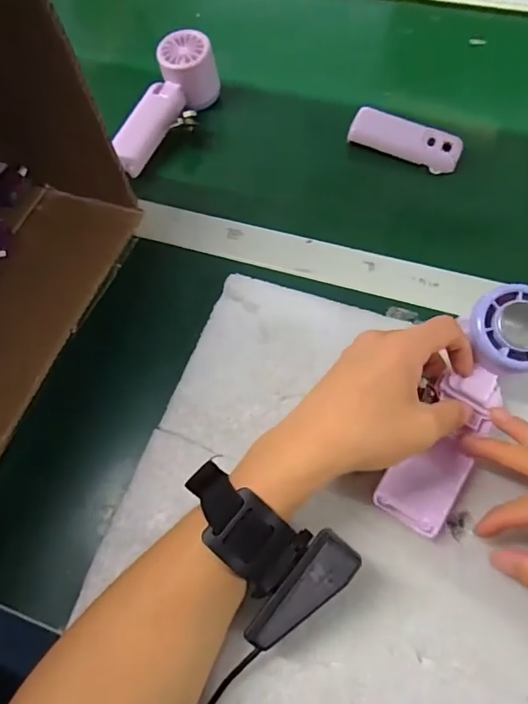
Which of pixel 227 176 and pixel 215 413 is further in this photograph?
pixel 227 176

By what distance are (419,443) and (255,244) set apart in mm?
238

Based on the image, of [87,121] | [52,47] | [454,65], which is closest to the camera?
[52,47]

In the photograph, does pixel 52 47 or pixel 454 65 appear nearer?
pixel 52 47

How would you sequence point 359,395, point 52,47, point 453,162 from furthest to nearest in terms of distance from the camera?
point 453,162
point 52,47
point 359,395

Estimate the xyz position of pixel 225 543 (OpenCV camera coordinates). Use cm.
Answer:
(-2.0, 9.7, 24.3)

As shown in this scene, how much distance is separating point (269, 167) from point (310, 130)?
6.8cm

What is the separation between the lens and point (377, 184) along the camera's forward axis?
2.011 ft

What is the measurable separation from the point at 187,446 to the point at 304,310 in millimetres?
137

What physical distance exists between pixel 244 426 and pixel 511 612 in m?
0.194

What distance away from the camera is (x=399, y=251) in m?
0.635

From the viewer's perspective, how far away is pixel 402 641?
0.272 metres

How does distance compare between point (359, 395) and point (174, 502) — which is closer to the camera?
point (359, 395)

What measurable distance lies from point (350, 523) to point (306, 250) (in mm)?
228

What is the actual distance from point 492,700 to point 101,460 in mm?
293

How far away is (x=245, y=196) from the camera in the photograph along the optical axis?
631mm

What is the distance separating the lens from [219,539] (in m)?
0.243

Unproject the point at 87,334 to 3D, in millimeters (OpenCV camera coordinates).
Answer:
(-145, -14, 394)

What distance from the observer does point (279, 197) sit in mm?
637

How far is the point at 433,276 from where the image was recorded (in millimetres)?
396

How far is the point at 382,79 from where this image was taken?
31.84 inches

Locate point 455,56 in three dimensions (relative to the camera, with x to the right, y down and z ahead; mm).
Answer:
(306, -472, 766)

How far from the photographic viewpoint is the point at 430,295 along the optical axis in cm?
39.1
